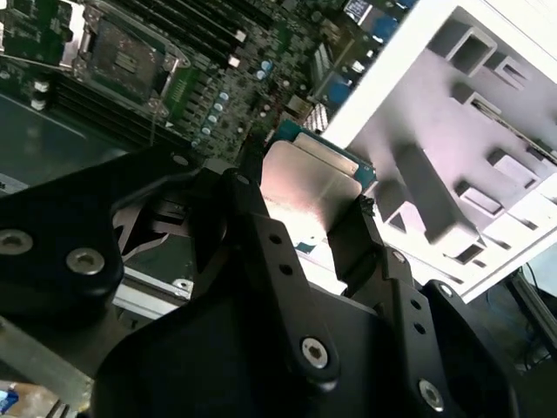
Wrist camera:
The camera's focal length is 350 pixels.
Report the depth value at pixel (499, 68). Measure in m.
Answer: approximately 0.298 meters
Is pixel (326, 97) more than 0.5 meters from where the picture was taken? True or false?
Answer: false
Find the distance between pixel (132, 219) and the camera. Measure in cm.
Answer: approximately 9.1 centimeters
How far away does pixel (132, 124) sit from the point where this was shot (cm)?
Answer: approximately 35.1 centimeters
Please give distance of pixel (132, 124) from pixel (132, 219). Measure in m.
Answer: approximately 0.295 meters
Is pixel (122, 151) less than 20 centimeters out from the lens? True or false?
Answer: false
